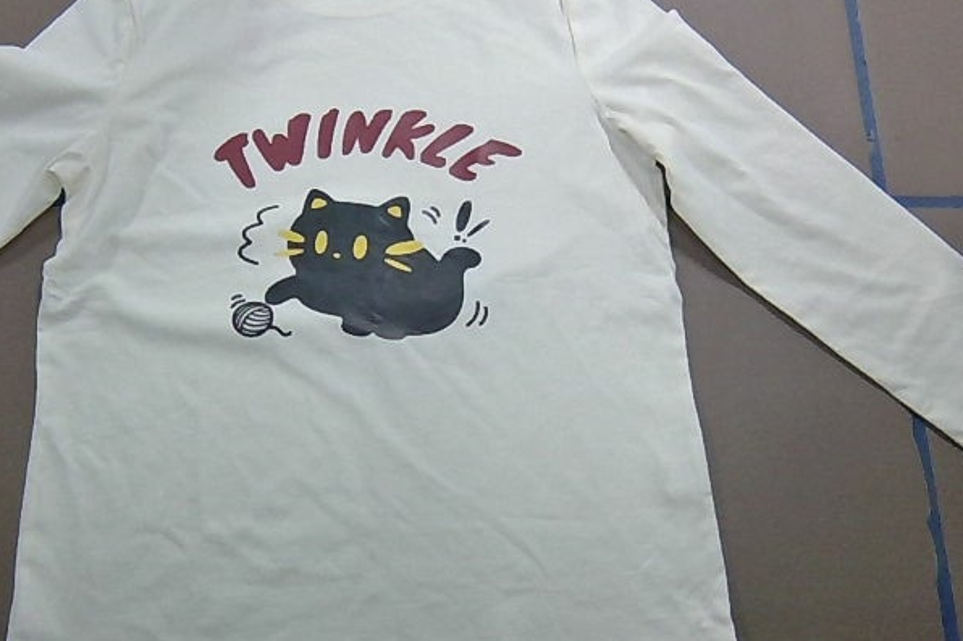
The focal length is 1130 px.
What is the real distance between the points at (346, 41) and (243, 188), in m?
0.16
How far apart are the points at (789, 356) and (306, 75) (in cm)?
44.7
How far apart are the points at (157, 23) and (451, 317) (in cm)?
36.1
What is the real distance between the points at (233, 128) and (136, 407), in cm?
24.7
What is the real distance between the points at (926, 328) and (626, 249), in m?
0.23
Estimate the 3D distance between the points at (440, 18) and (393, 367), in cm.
31.7
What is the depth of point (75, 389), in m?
0.84
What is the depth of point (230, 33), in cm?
94.7
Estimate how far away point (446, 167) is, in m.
0.91
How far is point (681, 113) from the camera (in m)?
0.92
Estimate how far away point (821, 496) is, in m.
0.82
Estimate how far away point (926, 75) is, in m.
0.94
